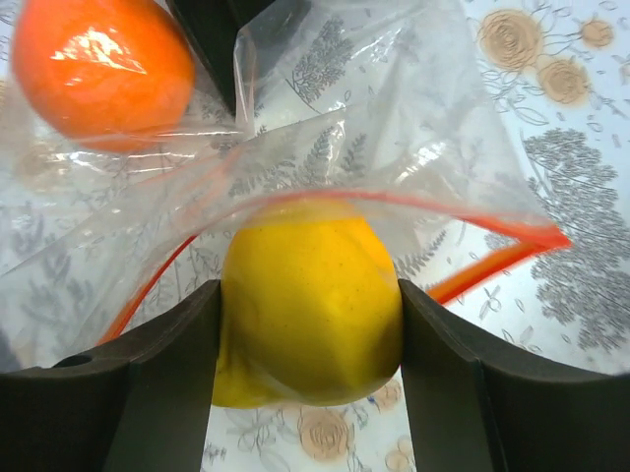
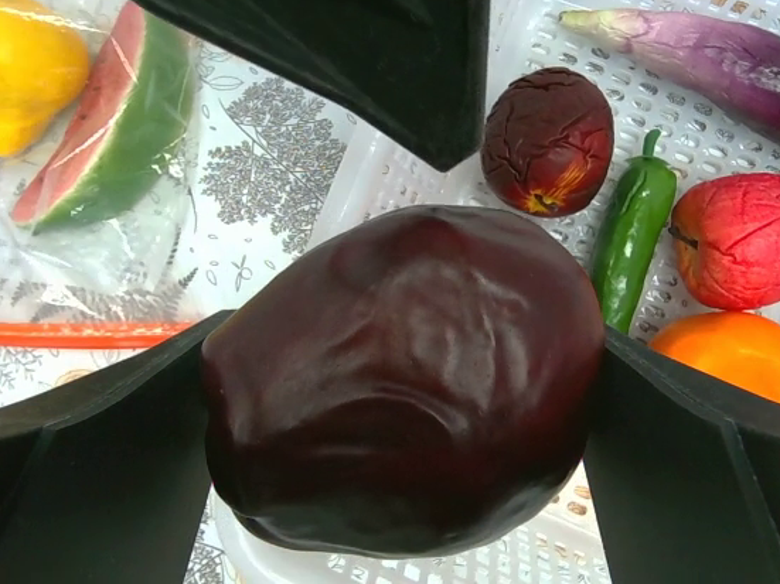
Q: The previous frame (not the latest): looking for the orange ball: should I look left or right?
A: Left
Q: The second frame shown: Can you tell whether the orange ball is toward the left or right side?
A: Right
